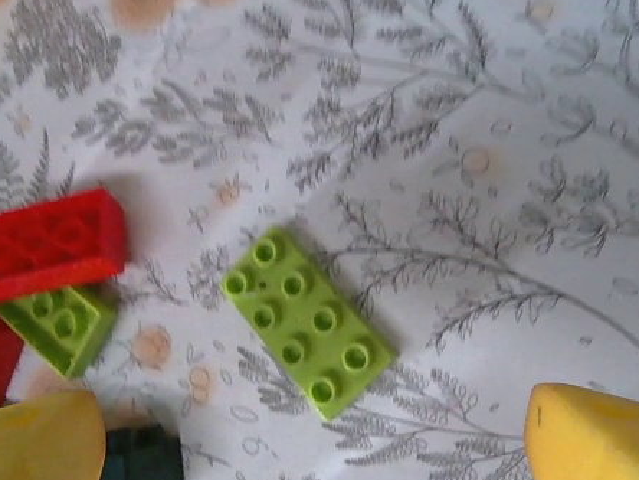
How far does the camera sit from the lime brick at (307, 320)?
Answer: About 19.2 cm.
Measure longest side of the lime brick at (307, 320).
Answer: About 6.4 cm.
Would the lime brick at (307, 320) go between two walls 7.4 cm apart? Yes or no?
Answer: Yes.
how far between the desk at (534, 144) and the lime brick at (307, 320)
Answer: About 9.5 cm.
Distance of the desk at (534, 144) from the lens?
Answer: About 18.2 cm.
